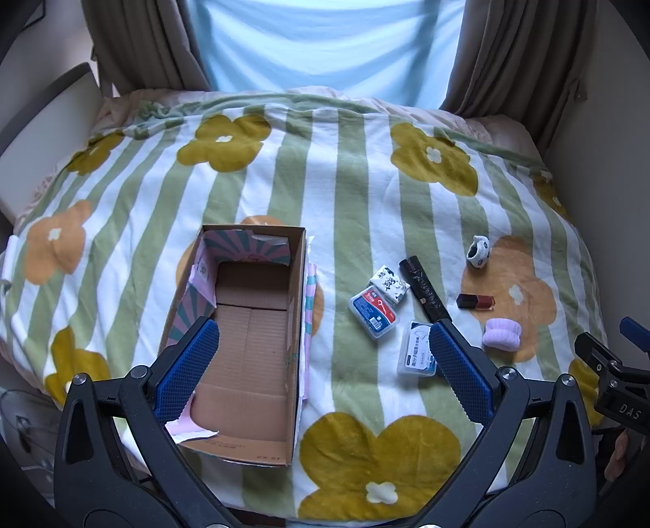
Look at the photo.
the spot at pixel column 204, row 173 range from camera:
55 centimeters
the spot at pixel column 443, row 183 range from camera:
59 centimeters
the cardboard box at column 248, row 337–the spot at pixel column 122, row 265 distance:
33 centimeters
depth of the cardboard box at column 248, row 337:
38 centimeters
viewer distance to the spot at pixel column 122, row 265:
40 centimeters
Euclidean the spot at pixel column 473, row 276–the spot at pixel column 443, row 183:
26 centimeters
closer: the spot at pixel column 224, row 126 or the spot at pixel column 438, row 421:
The spot at pixel column 438, row 421
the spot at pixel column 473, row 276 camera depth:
48 centimeters
